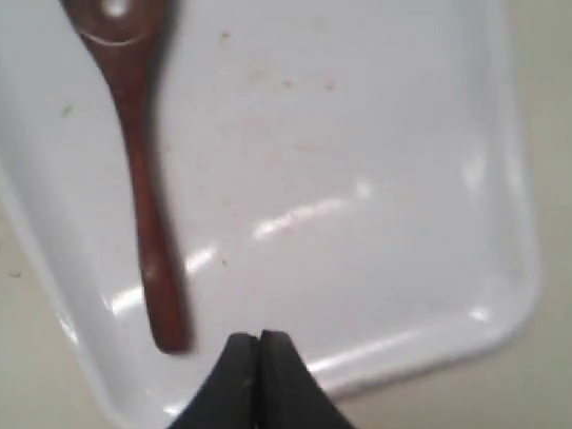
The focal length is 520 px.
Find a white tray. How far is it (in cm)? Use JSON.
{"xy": [370, 157], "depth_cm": 20.8}
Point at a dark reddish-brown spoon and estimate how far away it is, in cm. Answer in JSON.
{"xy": [143, 199], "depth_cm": 20.7}
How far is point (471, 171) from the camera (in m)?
0.210
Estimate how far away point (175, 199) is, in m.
0.211
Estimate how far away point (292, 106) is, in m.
0.202
